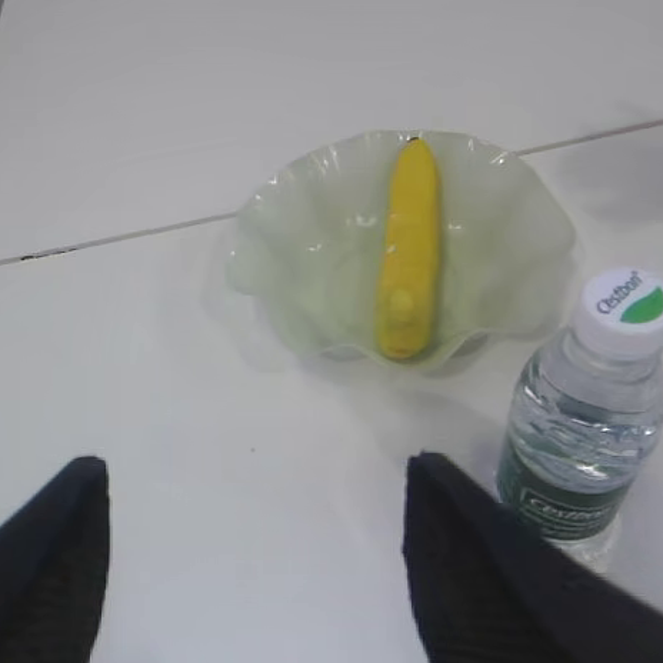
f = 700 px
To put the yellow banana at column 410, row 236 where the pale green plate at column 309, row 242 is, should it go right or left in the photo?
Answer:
left
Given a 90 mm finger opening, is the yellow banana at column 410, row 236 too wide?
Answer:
no
